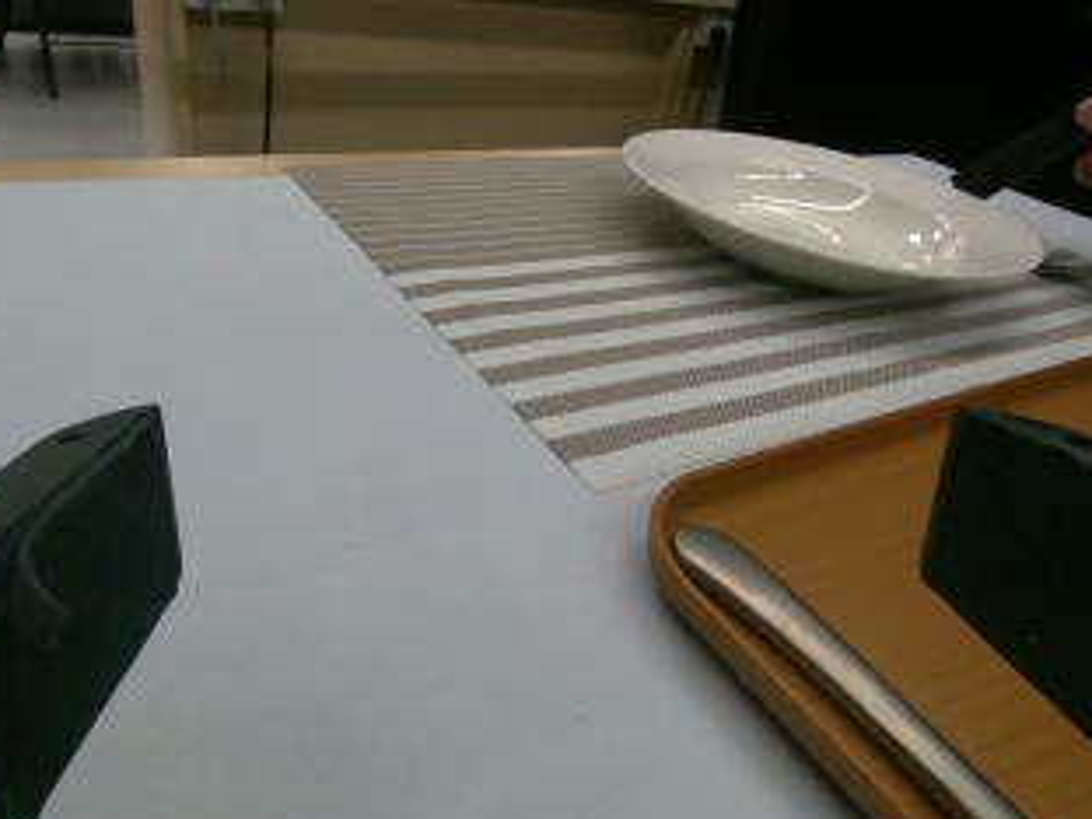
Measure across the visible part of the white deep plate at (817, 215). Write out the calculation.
True size ≈ 18.3 cm
Edges: (642, 176), (1034, 267)
Size in pixels = √((1034 − 642)² + (267 − 176)²) = 402 px
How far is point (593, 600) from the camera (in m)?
0.188
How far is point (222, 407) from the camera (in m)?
0.235
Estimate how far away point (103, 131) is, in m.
2.642
